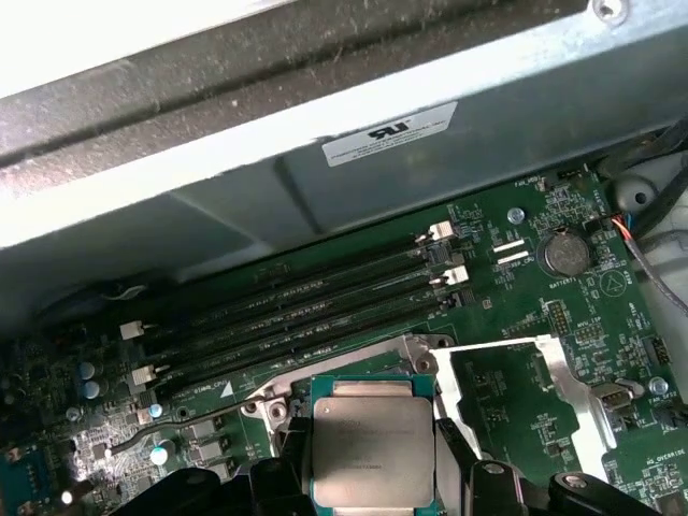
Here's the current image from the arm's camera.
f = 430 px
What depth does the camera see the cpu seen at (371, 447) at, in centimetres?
I'd say 14.6cm.
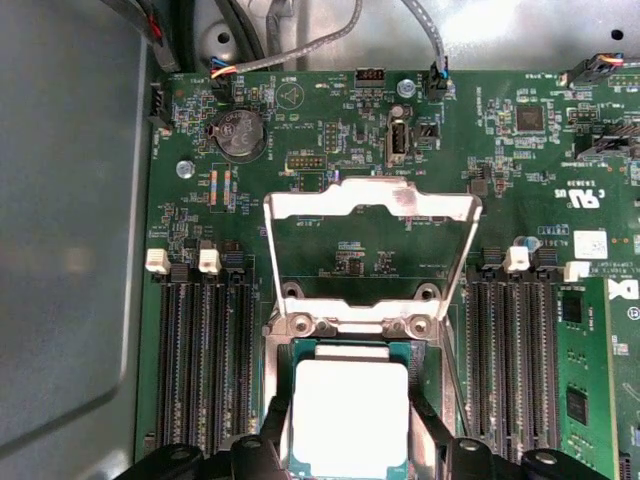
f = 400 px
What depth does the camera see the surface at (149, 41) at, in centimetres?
I'd say 15.3cm.
